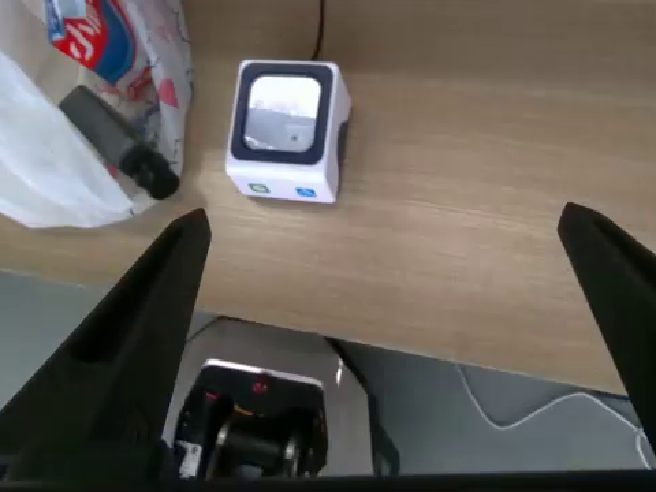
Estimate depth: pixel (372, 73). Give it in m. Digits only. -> 0.442
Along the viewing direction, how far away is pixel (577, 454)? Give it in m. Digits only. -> 1.058
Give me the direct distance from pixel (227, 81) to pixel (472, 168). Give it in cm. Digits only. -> 26.5
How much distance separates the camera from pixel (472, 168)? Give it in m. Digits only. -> 0.402
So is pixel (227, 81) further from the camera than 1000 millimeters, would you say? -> No.
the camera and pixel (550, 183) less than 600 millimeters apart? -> Yes.
